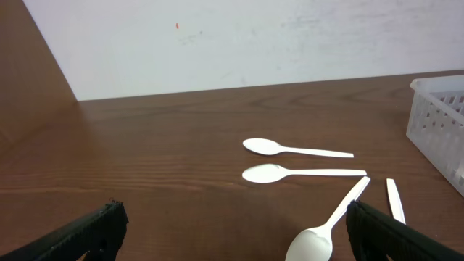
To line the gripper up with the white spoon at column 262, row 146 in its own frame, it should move 5 cm right and 12 cm down.
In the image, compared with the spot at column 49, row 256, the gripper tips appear higher.
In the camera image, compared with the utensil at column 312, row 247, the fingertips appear higher.
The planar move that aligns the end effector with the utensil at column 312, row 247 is 8 cm right and 14 cm down.
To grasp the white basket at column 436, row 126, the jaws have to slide right.
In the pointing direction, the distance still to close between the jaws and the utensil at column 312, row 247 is 9 cm.
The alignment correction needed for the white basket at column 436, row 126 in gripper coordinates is 26 cm right and 5 cm down.
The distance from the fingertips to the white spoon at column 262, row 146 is 29 cm.
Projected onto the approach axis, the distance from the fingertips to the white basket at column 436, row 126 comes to 20 cm.
